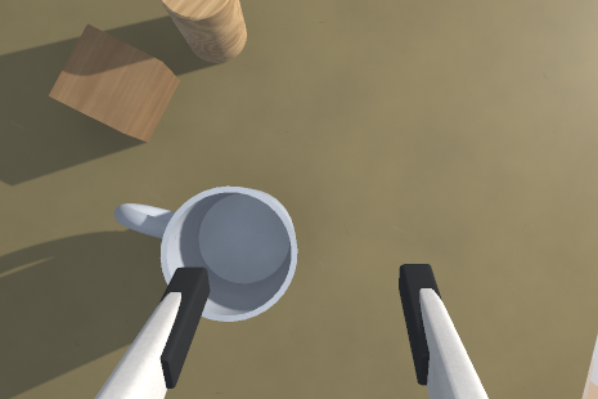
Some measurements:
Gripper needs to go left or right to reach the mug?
left
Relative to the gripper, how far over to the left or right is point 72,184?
left by 6.4 inches
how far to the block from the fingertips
roughly 7.7 inches
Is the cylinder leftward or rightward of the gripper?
left
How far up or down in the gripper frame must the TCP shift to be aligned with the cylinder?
up by 2.7 inches
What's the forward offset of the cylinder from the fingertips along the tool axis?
roughly 5.6 inches
